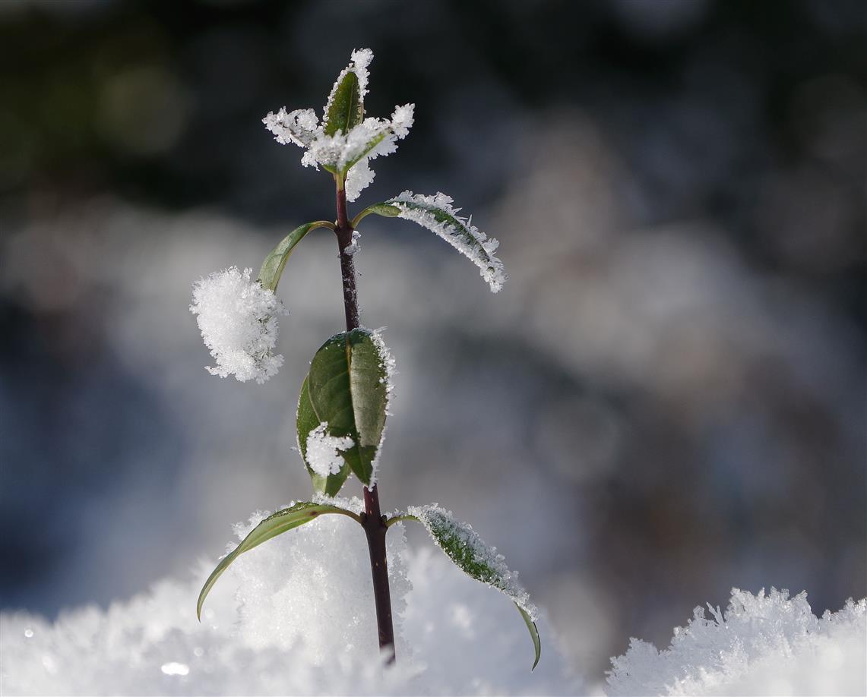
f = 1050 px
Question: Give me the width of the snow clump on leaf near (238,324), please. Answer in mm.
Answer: 22 mm

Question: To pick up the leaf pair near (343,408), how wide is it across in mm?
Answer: 20 mm

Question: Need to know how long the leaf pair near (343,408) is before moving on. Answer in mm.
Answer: 39 mm

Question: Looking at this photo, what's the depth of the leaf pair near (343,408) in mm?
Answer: 244 mm

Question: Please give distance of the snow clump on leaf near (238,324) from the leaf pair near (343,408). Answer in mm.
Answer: 36 mm

